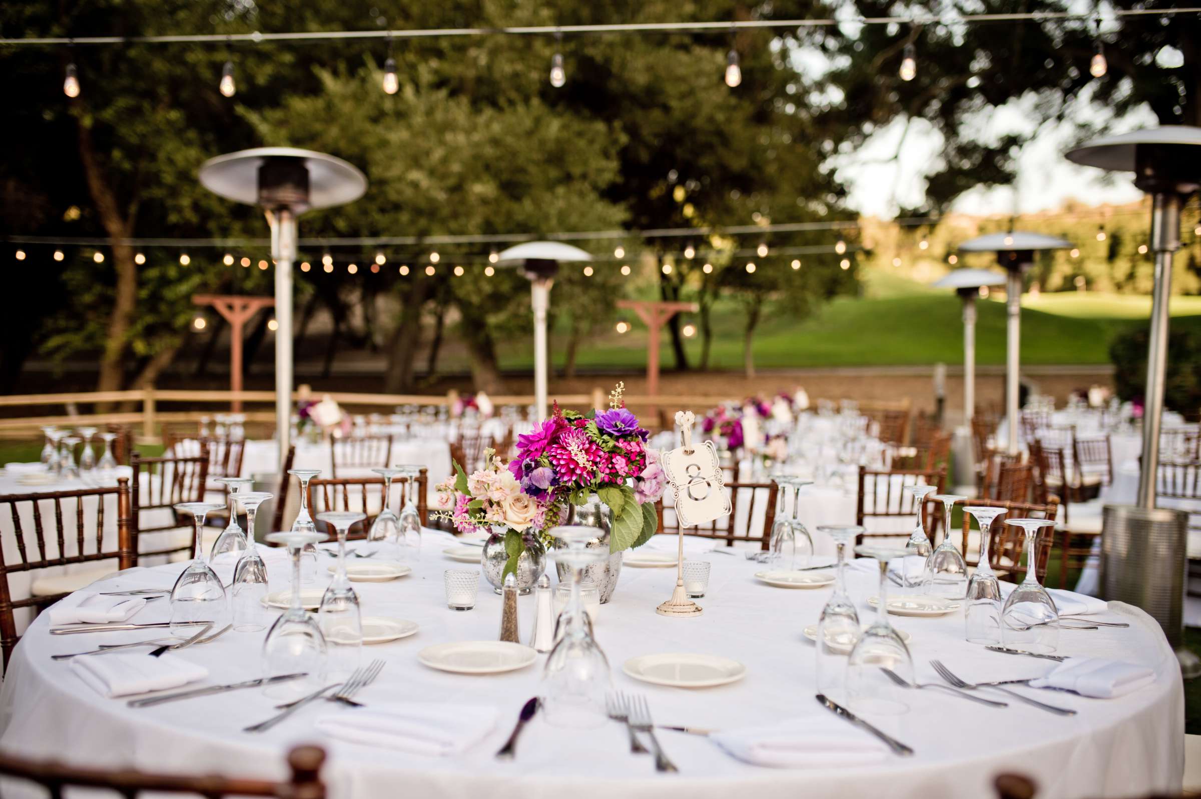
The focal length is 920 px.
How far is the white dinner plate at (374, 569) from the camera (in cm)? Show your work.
Endpoints: (345, 570), (411, 570)
Real span ~ 19.6 cm
Span in pixels = 411 - 345 = 66 px
Distance = focal length * real span / span in pixels = 920 * 19.6 / 66 = 273.2 cm
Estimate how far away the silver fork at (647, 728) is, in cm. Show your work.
Endpoints: (629, 694), (665, 772)
Real span ~ 14.4 cm
Span in pixels = sqrt((665 - 629)**2 + (772 - 694)**2) = 86 px
Distance = focal length * real span / span in pixels = 920 * 14.4 / 86 = 154.0 cm
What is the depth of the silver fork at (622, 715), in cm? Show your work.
Endpoints: (611, 691), (637, 753)
Real span ~ 11.8 cm
Span in pixels = sqrt((637 - 611)**2 + (753 - 691)**2) = 67 px
Distance = focal length * real span / span in pixels = 920 * 11.8 / 67 = 162.0 cm
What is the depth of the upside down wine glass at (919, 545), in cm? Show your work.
Endpoints: (924, 485), (912, 592)
Real span ~ 31.3 cm
Span in pixels = sqrt((924 - 912)**2 + (592 - 485)**2) = 108 px
Distance = focal length * real span / span in pixels = 920 * 31.3 / 108 = 266.6 cm
